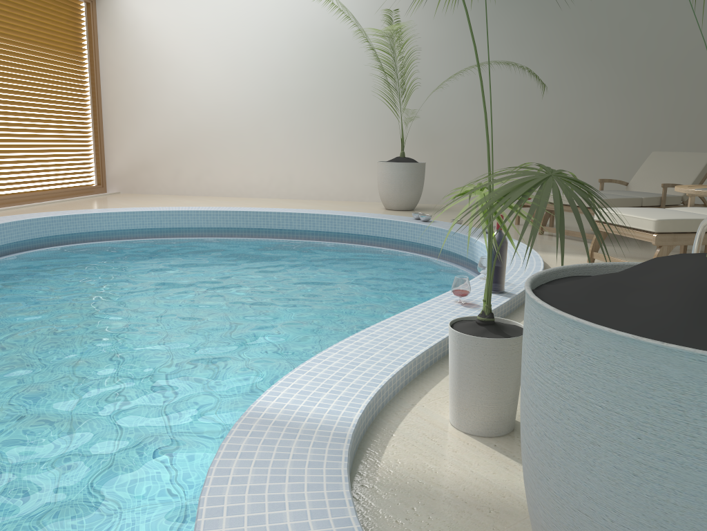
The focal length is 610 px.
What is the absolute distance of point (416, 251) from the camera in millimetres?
6576

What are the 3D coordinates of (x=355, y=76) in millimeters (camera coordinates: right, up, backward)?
(36, 2797, -9070)

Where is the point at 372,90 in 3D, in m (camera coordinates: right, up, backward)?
(0.28, 2.59, -9.08)

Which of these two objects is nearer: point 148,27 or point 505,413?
point 505,413

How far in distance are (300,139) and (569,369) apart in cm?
878

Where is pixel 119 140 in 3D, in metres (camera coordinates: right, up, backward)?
(-3.75, 2.00, -9.79)

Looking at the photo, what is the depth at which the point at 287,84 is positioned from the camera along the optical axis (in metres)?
9.23

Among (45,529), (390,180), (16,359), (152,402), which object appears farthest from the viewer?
(390,180)

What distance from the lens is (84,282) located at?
4.92m

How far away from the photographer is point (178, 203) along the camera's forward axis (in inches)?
337

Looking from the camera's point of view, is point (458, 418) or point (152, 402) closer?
point (458, 418)

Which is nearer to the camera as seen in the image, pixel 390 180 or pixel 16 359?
pixel 16 359

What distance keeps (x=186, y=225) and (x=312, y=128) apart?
3009 mm

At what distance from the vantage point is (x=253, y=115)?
30.8 feet

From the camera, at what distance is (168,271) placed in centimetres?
539

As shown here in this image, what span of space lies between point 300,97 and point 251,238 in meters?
3.01

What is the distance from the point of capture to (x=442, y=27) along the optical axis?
8768mm

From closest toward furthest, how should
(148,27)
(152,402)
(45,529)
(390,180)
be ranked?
(45,529) < (152,402) < (390,180) < (148,27)

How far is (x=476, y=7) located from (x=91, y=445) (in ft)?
26.7

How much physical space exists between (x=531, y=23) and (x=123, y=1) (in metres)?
6.08

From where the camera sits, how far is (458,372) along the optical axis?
6.23 feet

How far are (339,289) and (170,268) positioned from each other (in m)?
1.67

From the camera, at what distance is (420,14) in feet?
28.8
